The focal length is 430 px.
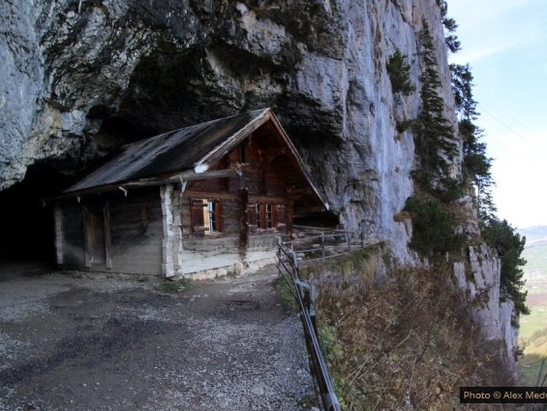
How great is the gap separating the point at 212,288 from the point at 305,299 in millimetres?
6210

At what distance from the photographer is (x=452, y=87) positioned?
4158 centimetres

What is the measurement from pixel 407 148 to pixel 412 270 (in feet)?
44.2

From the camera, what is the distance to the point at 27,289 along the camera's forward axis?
1358 centimetres

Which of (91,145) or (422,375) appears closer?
(422,375)

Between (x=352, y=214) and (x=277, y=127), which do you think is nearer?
(x=277, y=127)

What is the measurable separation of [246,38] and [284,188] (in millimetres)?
6849

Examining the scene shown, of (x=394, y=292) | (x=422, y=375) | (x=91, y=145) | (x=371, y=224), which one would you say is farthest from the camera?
(x=371, y=224)

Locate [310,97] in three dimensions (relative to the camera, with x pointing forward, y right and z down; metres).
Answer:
(20.56, 1.80, -5.21)

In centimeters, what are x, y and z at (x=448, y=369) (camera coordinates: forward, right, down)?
(1013, 426, 398)

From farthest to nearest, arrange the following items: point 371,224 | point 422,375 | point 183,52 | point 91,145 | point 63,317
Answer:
point 371,224 > point 91,145 > point 183,52 > point 63,317 > point 422,375

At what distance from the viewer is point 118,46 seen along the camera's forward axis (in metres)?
14.1

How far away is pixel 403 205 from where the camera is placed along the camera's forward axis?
2778 centimetres

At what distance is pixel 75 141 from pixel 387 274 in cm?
1401

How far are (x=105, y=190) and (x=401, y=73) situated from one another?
2294 cm

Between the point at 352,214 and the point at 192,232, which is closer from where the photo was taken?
the point at 192,232

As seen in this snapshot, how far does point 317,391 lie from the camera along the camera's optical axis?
19.1ft

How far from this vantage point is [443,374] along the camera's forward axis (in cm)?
908

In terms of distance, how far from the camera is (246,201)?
1740 centimetres

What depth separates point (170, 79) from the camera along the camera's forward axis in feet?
60.3

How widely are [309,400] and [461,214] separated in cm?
2848

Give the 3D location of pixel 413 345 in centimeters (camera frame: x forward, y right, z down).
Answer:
(1016, 341, 339)

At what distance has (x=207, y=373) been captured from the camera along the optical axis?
22.6 feet
